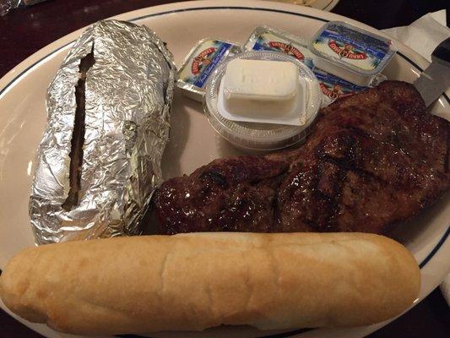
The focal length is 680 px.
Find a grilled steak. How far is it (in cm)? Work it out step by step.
Pixel: (323, 175)
Edge pixels: (159, 220), (447, 139)
Span in pixels = sqrt((447 - 159)^2 + (220 - 139)^2) = 299 px
Real span ≈ 16.0 cm
Distance = focal length * real span / span in pixels = 680 * 16.0 / 299 = 36.4 cm
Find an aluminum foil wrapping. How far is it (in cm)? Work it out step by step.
Pixel: (107, 135)
Edge pixels: (75, 238), (136, 25)
Span in pixels = sqrt((136 - 75)^2 + (238 - 25)^2) = 222 px
Real span ≈ 12.1 cm
Distance = focal length * real span / span in pixels = 680 * 12.1 / 222 = 37.1 cm
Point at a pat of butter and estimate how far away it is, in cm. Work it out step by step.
Pixel: (262, 92)
Edge pixels: (219, 87), (305, 97)
Span in pixels = sqrt((305 - 219)^2 + (97 - 87)^2) = 87 px
Real span ≈ 5.0 cm
Distance = focal length * real span / span in pixels = 680 * 5.0 / 87 = 39.1 cm
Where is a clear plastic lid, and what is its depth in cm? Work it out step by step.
Pixel: (262, 130)
Edge pixels: (208, 117), (321, 102)
Span in pixels = sqrt((321 - 208)^2 + (117 - 102)^2) = 114 px
Real span ≈ 6.8 cm
Distance = focal length * real span / span in pixels = 680 * 6.8 / 114 = 40.6 cm
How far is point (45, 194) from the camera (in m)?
0.356
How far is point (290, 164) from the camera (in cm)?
37.3
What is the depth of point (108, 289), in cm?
31.3
